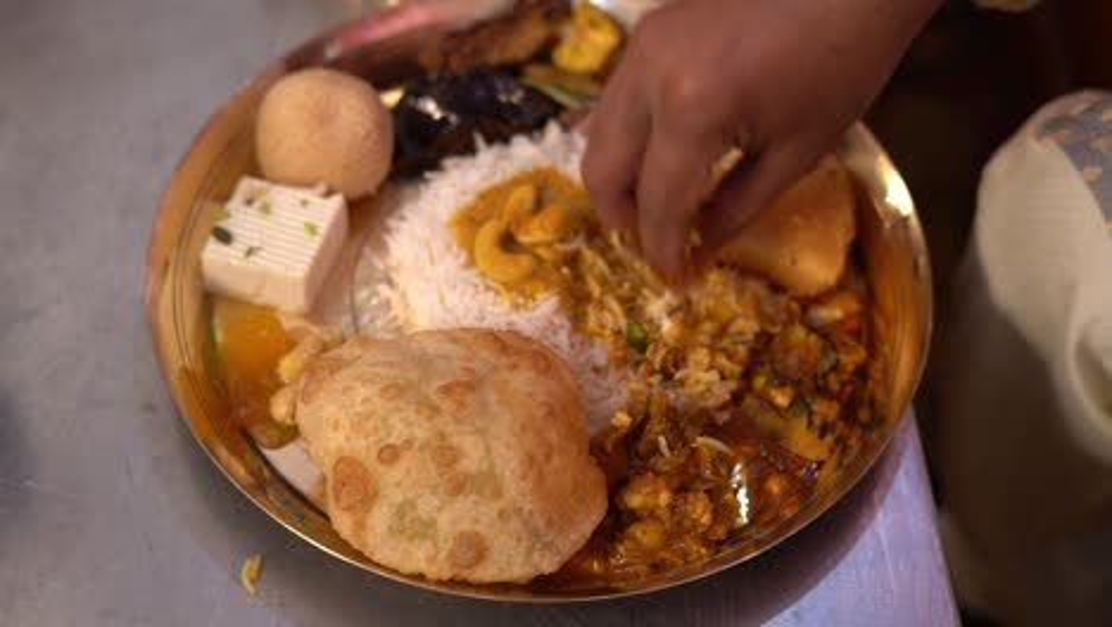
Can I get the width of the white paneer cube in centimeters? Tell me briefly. 5.6 centimeters, roughly.
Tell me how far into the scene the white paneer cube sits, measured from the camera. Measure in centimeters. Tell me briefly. Maybe 59.0 centimeters.
